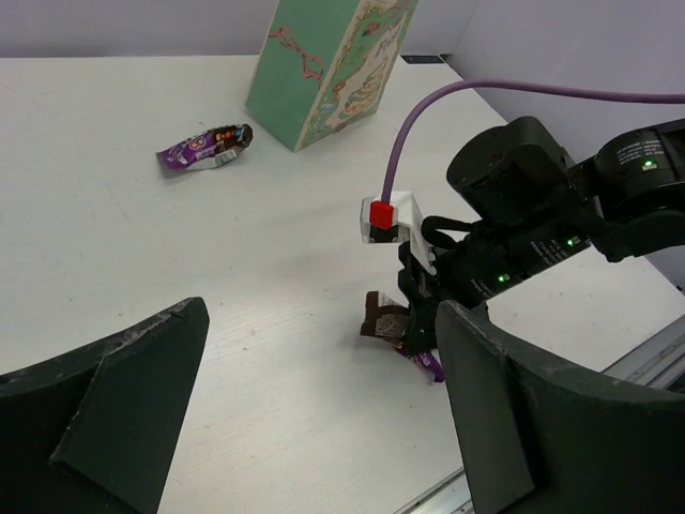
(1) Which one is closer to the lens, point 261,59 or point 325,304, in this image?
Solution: Point 325,304
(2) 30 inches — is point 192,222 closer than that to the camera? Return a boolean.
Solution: True
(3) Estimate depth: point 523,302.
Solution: About 21.7 inches
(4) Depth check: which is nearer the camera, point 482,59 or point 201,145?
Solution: Point 201,145
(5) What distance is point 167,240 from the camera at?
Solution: About 18.2 inches
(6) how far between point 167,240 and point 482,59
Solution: About 31.7 inches
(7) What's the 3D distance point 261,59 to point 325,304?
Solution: About 13.3 inches
